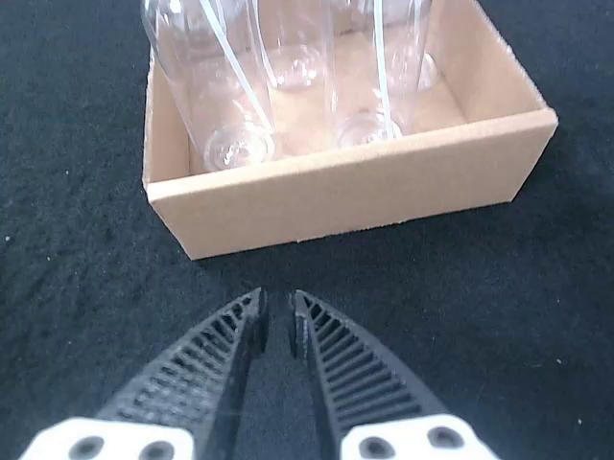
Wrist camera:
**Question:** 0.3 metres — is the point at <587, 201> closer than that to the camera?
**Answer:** Yep

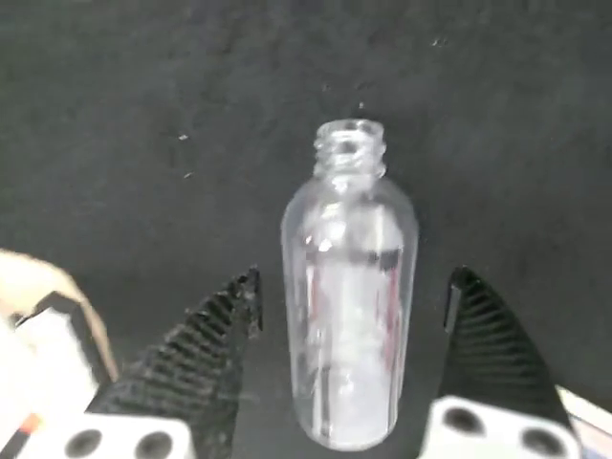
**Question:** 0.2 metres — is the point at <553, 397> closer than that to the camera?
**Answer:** Yep

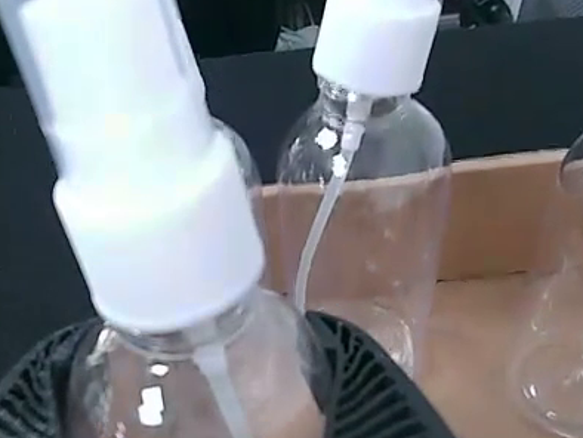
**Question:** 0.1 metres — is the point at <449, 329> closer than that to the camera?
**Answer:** Nope

